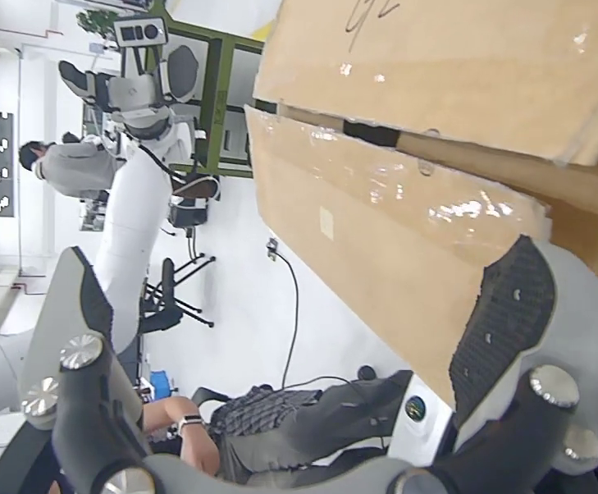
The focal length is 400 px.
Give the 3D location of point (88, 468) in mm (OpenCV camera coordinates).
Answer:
(-34, 36, 63)

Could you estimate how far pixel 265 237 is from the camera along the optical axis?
2.319 m

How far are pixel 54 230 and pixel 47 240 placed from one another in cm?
19.1

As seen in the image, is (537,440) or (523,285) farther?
(523,285)

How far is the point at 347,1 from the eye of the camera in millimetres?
251

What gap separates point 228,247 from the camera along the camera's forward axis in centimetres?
289.4

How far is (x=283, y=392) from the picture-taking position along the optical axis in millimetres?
1085

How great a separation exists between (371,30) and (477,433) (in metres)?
0.217

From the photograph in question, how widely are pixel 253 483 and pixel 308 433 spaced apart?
25.0cm

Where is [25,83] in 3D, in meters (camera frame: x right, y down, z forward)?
(-3.840, -2.276, 5.212)

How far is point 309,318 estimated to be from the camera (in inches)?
71.91

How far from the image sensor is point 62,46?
5321mm

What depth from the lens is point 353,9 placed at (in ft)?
0.793

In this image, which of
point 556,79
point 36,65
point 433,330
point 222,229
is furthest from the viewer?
point 36,65

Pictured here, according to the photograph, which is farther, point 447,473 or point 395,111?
point 395,111

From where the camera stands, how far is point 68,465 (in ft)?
0.214

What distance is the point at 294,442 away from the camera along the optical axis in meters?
0.903

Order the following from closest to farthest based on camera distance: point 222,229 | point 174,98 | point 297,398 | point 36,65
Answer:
point 174,98
point 297,398
point 222,229
point 36,65

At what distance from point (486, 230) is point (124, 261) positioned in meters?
0.574

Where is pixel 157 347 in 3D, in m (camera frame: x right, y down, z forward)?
(-1.670, 1.173, 4.551)

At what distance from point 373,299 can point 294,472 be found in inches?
34.14

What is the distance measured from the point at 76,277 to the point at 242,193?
2.619 metres

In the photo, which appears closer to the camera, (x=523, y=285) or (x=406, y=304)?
(x=523, y=285)
